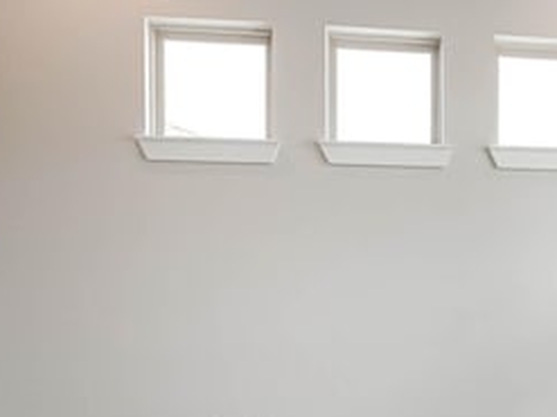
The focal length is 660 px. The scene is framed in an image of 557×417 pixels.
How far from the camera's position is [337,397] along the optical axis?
3.00 m

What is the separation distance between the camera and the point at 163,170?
3192mm

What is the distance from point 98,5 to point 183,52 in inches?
14.9

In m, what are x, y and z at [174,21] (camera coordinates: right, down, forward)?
(-0.42, -0.82, 3.31)

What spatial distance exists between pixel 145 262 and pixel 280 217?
62cm

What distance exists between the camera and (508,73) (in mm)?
3198

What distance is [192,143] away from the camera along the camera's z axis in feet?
10.4

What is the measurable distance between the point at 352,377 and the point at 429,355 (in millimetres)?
374

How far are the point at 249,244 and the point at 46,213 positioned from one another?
858mm

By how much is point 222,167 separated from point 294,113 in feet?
1.34

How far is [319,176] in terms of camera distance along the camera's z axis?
3128 millimetres

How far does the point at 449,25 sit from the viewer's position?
10.4 ft

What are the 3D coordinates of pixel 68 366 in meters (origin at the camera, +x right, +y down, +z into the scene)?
(-0.88, 0.70, 3.11)

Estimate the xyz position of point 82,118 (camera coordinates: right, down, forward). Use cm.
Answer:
(-80, -37, 325)

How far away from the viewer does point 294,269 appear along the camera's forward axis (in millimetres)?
3093

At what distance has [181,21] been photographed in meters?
3.31

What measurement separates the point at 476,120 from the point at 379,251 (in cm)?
78

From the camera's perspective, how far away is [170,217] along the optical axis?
3165 millimetres
